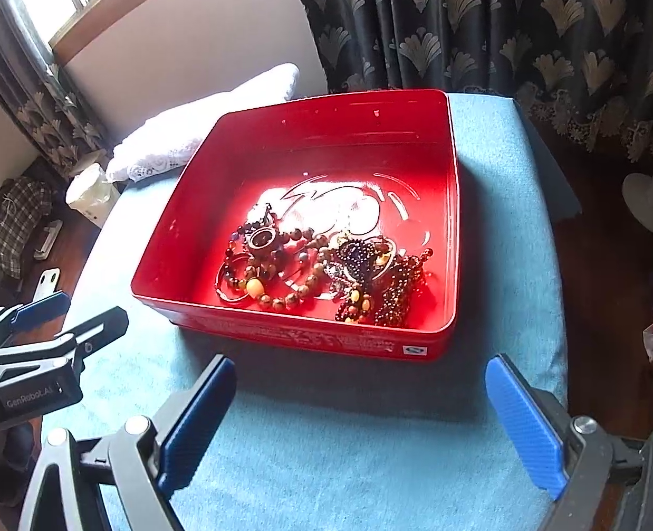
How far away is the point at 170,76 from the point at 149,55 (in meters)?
0.145

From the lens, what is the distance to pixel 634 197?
2.284 feet

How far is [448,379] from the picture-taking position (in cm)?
20.6

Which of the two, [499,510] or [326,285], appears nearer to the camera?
[499,510]

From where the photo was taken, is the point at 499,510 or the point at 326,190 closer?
the point at 499,510

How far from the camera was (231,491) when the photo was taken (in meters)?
0.202

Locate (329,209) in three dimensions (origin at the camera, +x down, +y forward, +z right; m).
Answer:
(-0.054, 0.311, 0.002)

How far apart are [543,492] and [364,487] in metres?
0.128

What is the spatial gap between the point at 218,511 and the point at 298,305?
0.626ft

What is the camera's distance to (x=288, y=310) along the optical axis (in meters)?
0.265

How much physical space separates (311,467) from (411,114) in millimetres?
323

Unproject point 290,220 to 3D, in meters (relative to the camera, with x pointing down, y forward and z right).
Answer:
(-0.044, 0.317, -0.036)

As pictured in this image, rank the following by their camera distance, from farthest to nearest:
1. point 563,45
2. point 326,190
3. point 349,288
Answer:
point 563,45
point 326,190
point 349,288

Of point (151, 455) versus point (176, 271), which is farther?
point (176, 271)

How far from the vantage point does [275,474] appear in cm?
20.3

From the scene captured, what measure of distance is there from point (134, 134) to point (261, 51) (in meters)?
0.688

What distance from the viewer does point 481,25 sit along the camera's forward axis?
579 mm

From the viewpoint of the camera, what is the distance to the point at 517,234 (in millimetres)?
241

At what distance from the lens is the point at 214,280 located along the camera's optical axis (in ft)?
1.001

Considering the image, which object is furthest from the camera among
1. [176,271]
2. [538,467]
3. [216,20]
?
[216,20]

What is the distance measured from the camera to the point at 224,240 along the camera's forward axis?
1.077 ft

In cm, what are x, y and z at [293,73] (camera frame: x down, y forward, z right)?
(-28.4, 42.1, -5.6)

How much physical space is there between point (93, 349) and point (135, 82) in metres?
1.484
